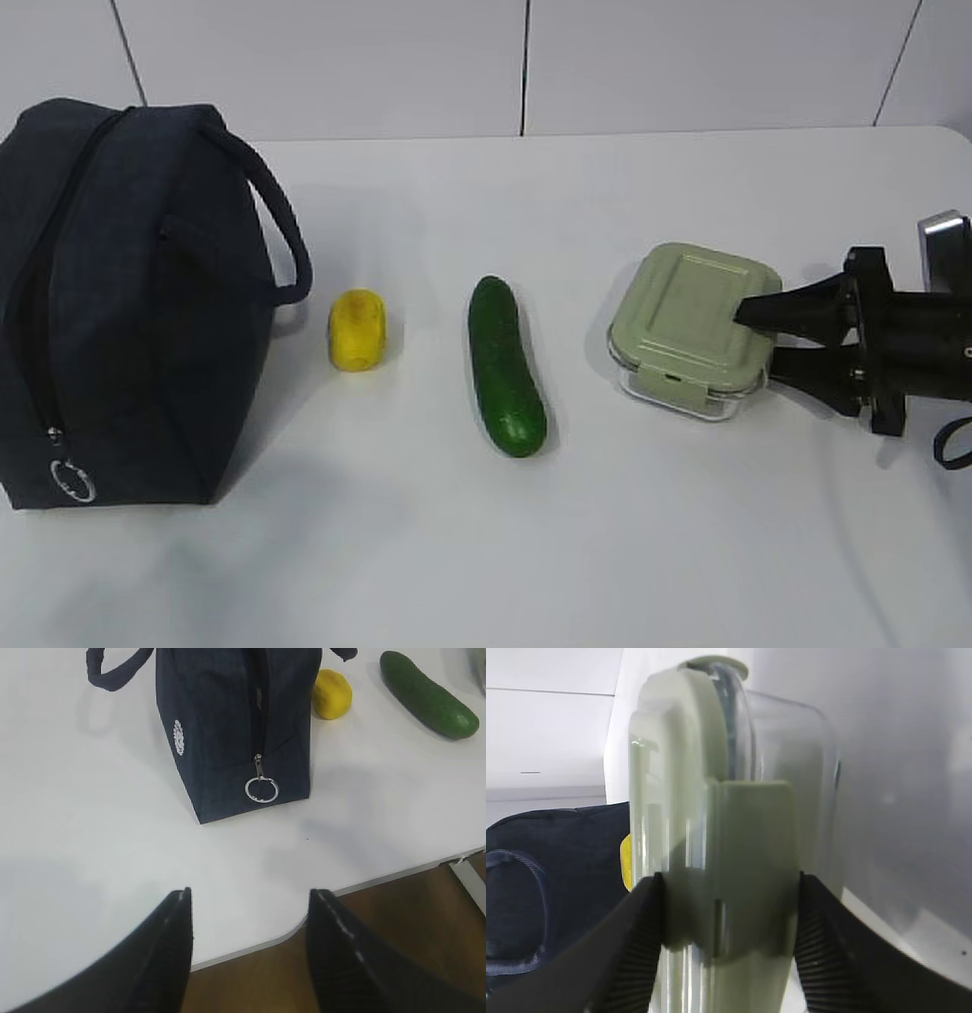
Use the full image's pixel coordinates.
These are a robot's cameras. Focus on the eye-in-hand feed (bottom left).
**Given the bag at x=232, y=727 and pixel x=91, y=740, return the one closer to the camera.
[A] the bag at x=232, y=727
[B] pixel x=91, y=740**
A

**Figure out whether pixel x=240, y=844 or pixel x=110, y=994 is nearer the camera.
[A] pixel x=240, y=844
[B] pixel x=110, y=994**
B

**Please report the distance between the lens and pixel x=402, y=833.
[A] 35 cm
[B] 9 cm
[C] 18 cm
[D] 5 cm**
A

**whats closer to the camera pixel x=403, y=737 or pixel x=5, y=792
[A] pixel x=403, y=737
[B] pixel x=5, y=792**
B

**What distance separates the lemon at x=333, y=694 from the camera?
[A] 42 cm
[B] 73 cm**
A

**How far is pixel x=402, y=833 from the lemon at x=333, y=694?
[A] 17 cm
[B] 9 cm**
A

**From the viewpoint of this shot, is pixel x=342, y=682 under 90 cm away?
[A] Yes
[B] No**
A

